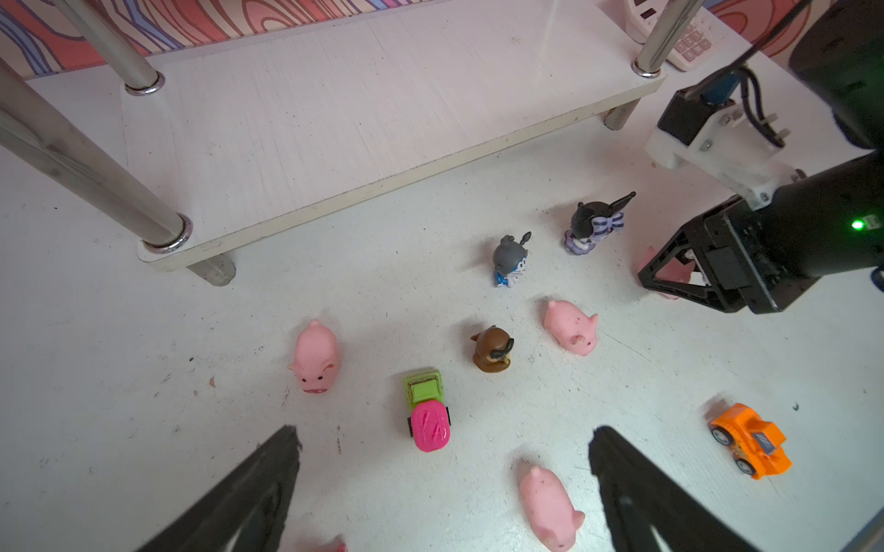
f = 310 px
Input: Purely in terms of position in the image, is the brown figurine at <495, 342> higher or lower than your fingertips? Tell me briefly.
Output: The brown figurine at <495, 342> is higher in the image.
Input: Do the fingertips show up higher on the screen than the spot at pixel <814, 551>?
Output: Yes.
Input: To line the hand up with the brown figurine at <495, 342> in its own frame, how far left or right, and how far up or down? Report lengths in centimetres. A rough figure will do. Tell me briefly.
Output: It's 4 cm right and 6 cm down.
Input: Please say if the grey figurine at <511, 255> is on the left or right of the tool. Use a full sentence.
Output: To grasp the grey figurine at <511, 255>, the jaws have to slide right.
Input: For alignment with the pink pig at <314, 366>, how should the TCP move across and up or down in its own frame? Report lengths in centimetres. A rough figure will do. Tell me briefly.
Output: The gripper should go 9 cm left and 7 cm down.
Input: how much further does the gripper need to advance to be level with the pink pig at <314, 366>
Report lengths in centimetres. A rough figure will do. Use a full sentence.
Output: Along where the gripper points, the separation between its tips and the pink pig at <314, 366> is 11 cm.
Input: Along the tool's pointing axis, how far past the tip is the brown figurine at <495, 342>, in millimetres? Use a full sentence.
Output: The forward offset of the brown figurine at <495, 342> from the gripper's fingertips along the gripper's axis is 115 mm.
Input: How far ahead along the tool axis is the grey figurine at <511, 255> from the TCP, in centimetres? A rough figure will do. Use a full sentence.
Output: Counting only the direction the gripper points, the grey figurine at <511, 255> is ahead of the jaw tips by 17 cm.
